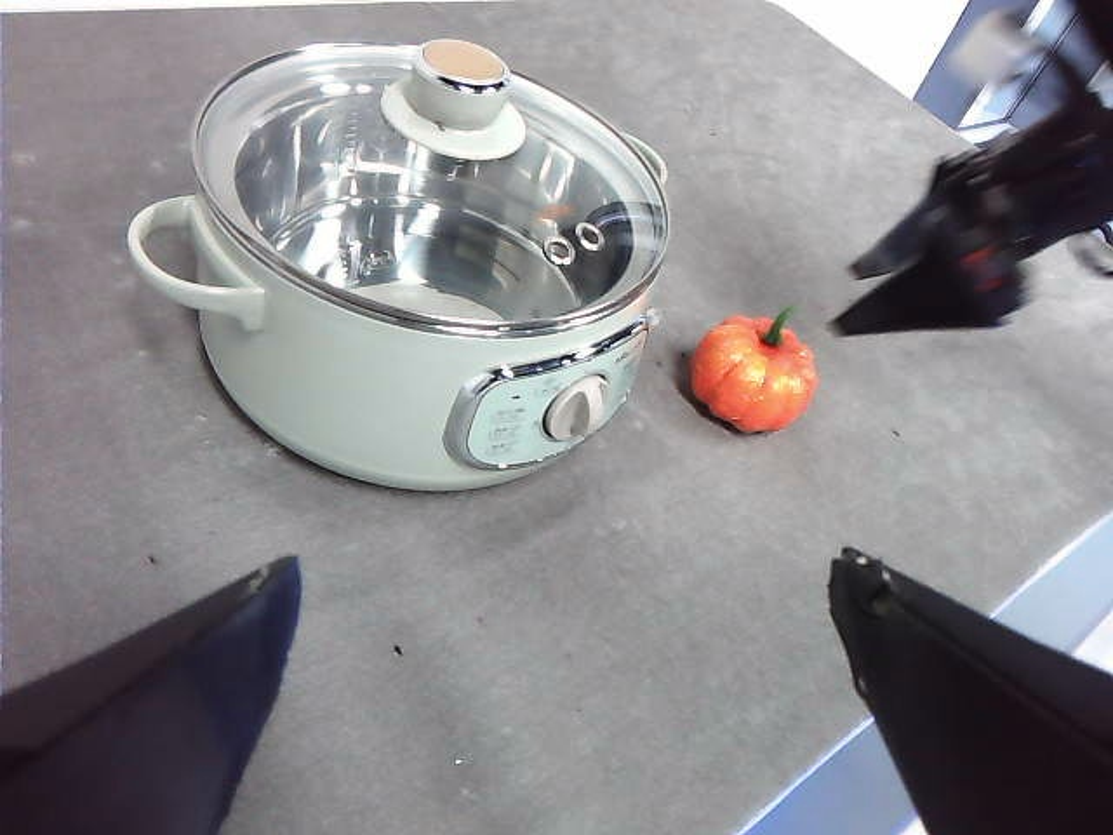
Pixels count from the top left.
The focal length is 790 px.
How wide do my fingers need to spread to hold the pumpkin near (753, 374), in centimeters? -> 8.1 cm.
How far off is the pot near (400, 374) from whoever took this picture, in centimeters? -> 34.8 cm.
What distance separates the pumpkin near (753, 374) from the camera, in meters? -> 0.502 m.
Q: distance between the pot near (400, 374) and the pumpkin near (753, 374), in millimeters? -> 246 mm.
